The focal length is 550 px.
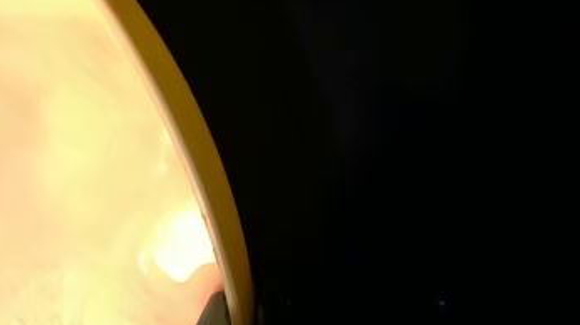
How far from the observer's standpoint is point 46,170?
0.362 ft

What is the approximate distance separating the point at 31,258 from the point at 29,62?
0.150ft

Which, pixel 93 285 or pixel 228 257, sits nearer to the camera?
pixel 228 257

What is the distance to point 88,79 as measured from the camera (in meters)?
0.099

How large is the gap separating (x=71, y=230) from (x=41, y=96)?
0.029 meters

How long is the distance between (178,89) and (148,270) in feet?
0.133

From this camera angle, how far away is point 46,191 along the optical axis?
11.2cm

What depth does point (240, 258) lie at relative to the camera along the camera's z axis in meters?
0.085

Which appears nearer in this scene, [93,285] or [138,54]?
[138,54]

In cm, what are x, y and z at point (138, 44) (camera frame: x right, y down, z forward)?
(-2.5, -1.9, 8.5)

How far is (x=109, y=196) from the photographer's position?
106 mm

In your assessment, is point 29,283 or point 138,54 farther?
point 29,283

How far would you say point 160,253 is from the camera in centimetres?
10.5

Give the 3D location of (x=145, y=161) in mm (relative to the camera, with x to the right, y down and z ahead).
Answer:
(-27, 0, 100)

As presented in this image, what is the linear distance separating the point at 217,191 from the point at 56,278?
56mm

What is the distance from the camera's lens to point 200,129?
0.088 metres

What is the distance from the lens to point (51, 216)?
0.372ft

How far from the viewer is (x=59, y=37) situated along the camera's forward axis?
97mm

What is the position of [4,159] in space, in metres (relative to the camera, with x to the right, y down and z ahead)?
(-0.062, 0.000, 0.113)

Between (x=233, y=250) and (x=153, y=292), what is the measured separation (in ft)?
0.107
